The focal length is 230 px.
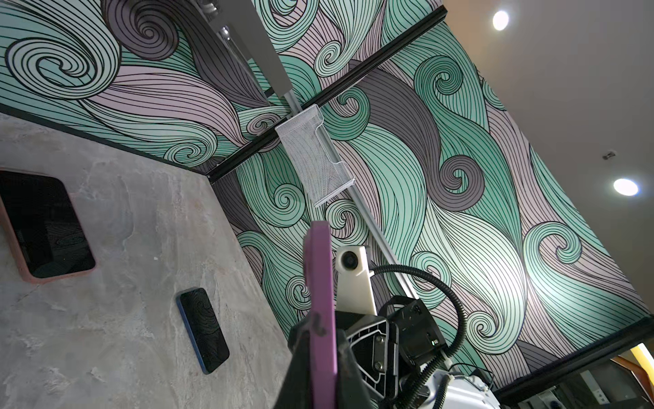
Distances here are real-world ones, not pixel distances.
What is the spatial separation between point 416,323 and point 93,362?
412mm

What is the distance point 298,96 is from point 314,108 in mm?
70

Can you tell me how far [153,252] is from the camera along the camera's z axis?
44.5cm

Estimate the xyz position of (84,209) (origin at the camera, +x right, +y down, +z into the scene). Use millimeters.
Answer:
(-387, -2, 373)

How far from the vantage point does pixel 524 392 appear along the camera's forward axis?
0.66 metres

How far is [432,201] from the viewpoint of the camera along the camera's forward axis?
2.397 feet

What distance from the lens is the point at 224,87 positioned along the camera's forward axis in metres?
0.57

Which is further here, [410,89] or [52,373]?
[410,89]

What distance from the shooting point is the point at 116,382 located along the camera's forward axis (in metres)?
0.30

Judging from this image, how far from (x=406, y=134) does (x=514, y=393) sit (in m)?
0.78

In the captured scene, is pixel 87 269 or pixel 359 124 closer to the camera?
pixel 87 269

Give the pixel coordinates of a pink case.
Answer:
(43, 227)

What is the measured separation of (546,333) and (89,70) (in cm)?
121.5

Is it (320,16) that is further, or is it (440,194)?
(440,194)

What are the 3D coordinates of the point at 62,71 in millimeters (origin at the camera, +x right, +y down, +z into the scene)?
(-425, -214, 375)

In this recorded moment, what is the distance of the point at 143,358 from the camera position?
341 millimetres

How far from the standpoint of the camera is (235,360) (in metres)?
0.49

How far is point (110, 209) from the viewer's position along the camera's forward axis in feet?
1.36
